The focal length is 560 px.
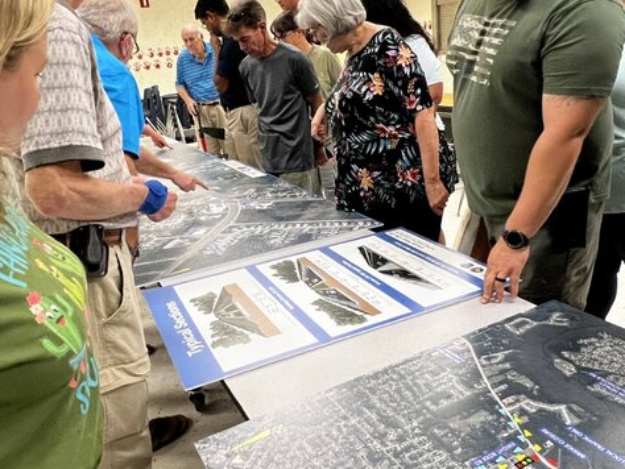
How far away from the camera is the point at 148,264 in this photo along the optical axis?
1851mm

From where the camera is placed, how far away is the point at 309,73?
3.19m

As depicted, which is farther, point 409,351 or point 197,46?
point 197,46

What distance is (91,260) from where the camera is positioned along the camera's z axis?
119 cm

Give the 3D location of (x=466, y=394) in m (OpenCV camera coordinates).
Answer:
(0.25, 0.26, 0.92)

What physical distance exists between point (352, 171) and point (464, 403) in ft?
4.23

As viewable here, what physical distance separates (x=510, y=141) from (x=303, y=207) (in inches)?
40.1

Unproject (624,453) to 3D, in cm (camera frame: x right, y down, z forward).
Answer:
(43, 30, 75)

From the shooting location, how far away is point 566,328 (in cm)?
106

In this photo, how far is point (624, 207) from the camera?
5.60ft

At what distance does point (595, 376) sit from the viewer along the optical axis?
912 mm

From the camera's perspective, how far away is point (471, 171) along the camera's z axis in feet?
5.20

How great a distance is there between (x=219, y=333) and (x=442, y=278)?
1.87ft

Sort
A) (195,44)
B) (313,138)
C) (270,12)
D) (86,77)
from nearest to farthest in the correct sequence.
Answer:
1. (86,77)
2. (313,138)
3. (195,44)
4. (270,12)

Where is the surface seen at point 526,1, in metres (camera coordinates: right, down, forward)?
(0.53, -0.57, 1.35)

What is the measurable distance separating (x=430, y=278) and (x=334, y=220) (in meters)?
0.67

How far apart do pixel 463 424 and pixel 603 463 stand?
0.19 meters

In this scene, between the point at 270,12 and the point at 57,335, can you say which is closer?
the point at 57,335

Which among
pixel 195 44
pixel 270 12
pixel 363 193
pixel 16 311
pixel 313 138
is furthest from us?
pixel 270 12

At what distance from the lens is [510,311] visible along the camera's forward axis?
1222 mm

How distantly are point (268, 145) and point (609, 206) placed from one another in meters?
2.06

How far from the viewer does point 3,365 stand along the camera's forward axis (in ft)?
1.80

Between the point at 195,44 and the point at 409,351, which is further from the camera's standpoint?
the point at 195,44
